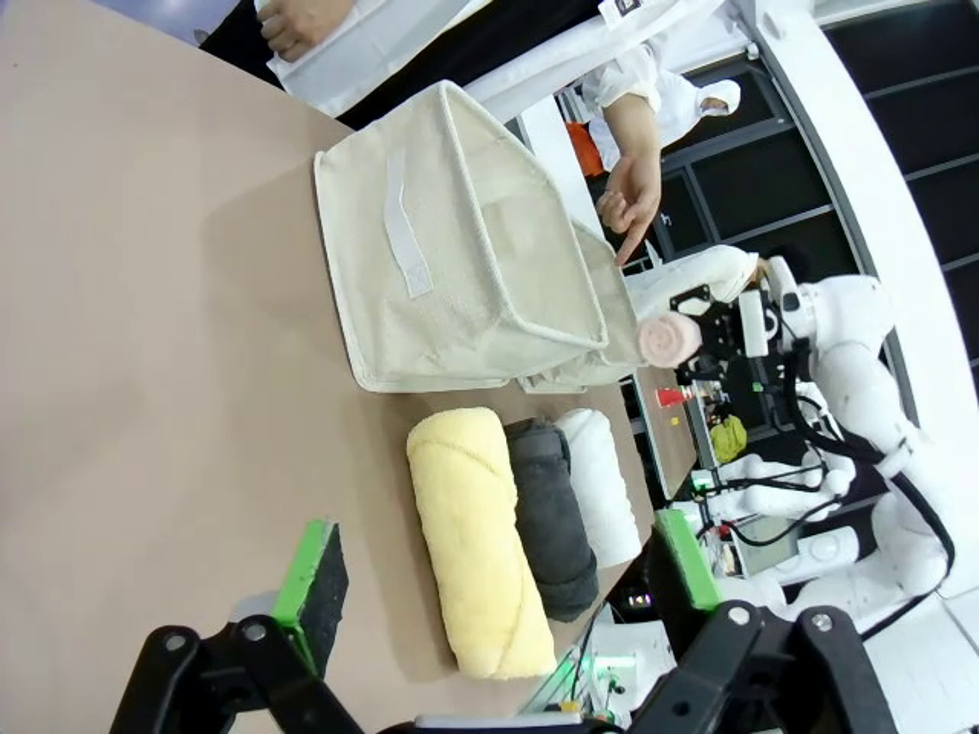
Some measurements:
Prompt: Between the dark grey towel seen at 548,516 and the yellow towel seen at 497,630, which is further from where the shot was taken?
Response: the dark grey towel

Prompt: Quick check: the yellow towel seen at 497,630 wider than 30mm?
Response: yes

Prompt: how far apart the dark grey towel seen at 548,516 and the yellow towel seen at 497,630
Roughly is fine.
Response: approximately 16cm

